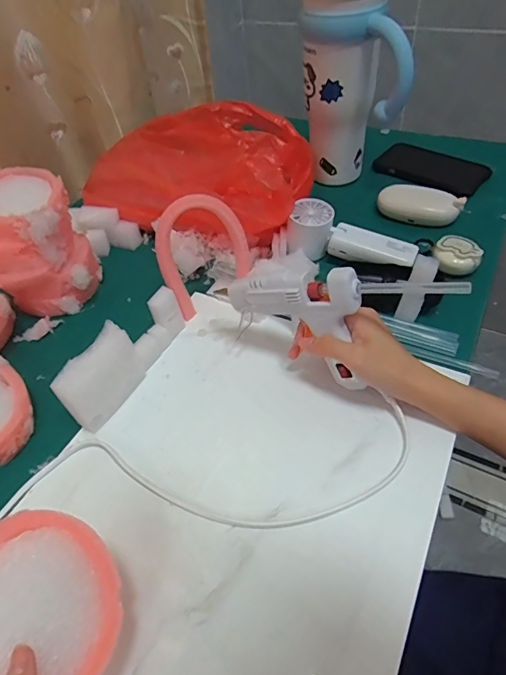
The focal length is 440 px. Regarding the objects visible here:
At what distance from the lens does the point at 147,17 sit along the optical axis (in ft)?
2.61

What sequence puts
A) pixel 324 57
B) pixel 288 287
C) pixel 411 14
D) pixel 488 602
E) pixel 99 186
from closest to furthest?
pixel 288 287 < pixel 488 602 < pixel 324 57 < pixel 99 186 < pixel 411 14

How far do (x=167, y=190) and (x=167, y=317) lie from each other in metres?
0.17

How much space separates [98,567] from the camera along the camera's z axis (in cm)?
27.7

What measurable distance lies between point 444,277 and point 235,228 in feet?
0.80

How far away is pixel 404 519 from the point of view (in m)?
0.33

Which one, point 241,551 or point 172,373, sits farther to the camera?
point 172,373

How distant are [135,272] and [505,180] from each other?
1.703 feet

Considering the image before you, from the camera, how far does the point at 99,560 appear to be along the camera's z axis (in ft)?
0.91

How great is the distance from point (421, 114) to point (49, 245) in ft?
3.14

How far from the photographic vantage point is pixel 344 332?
14.51 inches

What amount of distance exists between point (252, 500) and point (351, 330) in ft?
0.52

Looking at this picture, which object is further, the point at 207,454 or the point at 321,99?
the point at 321,99

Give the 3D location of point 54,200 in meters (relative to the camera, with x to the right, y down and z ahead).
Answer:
(-0.201, -0.138, 0.449)

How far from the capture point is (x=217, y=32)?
1120 mm

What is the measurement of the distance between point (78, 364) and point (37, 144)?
0.53 m

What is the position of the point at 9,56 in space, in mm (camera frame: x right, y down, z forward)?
(-350, -403, 637)

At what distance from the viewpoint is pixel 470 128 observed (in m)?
1.03

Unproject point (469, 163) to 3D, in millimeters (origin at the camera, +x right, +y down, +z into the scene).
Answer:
(309, -247, 632)

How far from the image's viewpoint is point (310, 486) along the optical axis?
0.35 meters

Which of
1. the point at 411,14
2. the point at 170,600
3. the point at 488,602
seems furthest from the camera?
the point at 411,14

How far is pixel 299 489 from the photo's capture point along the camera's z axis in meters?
0.35

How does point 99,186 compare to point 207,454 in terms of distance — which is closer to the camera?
point 207,454
